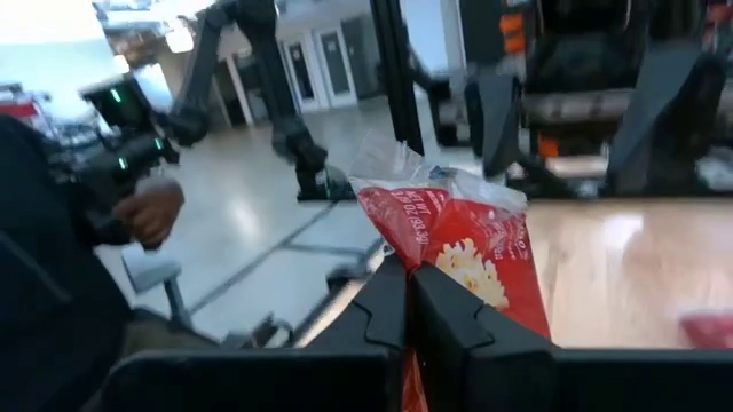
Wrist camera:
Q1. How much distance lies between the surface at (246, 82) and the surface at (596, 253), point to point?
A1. 584.1 centimeters

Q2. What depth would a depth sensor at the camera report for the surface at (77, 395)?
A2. 55.5 centimeters

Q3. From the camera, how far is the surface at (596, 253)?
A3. 41.5 centimeters

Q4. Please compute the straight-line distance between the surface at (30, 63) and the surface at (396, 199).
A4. 586.6 centimeters

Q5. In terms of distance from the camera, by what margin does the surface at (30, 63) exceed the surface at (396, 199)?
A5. 408.3 centimeters

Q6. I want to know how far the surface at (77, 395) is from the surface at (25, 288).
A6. 17.8 centimeters

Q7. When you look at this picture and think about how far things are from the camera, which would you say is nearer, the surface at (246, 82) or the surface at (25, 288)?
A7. the surface at (25, 288)

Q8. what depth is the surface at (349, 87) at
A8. 540.2 centimeters

